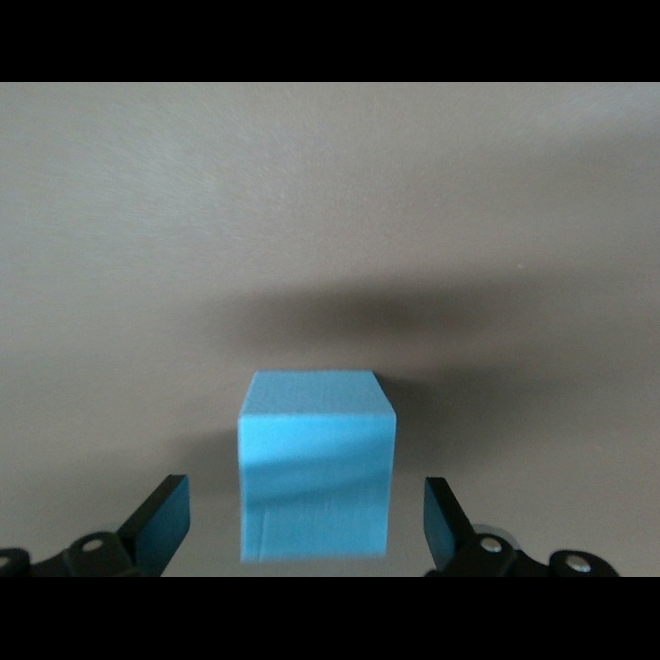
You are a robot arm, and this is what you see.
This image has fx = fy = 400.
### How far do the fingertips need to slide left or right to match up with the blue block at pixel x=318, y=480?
0.5cm right.

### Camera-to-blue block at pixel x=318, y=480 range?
14.4cm.

